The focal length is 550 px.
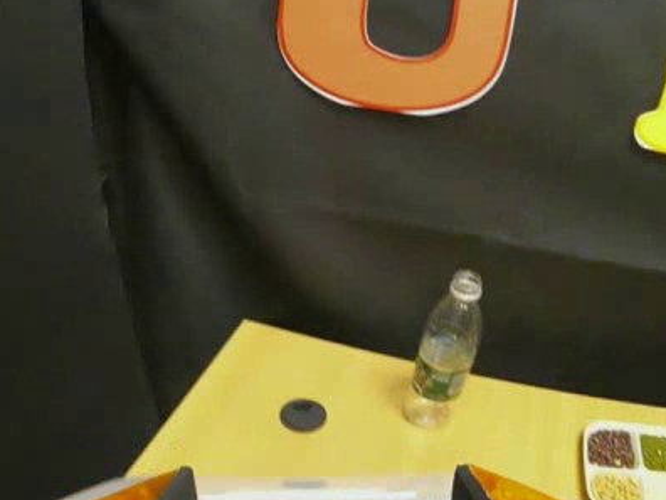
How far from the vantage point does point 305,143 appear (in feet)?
2.23

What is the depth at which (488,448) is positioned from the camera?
565mm

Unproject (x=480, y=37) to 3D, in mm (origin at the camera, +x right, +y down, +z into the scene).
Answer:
(175, -289, 580)

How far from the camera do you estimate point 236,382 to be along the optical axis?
645 mm

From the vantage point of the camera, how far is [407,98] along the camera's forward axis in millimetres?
635

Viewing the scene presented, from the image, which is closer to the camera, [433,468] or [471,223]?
[433,468]

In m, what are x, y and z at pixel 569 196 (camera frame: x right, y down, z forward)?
(0.301, -0.078, 0.635)

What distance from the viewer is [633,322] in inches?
26.32

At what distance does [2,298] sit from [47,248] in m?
0.10

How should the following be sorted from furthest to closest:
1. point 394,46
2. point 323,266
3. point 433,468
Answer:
point 323,266, point 394,46, point 433,468

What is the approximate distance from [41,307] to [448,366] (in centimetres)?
56.8

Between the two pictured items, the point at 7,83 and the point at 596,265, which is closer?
the point at 7,83

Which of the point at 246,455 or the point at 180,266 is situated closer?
the point at 246,455

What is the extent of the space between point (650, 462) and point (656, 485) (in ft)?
0.13

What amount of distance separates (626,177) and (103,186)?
2.369 feet

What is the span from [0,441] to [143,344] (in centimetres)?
33.0

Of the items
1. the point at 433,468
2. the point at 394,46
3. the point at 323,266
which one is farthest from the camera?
the point at 323,266

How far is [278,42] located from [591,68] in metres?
0.39

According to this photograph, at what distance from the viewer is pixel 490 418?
610 millimetres

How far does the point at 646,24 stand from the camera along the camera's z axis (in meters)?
0.52

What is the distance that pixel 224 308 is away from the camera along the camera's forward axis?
0.83 metres

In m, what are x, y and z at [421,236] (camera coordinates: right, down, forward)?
(0.115, -0.020, 0.694)

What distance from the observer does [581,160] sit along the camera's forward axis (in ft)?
2.01
